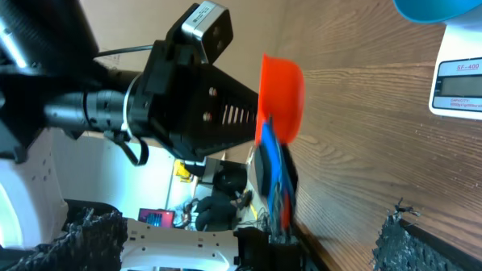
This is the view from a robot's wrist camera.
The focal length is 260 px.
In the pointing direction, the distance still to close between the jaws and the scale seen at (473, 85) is 0.197 meters.
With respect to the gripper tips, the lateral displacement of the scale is 0.227 meters to the right.
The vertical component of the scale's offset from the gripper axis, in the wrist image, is 0.003 meters up.
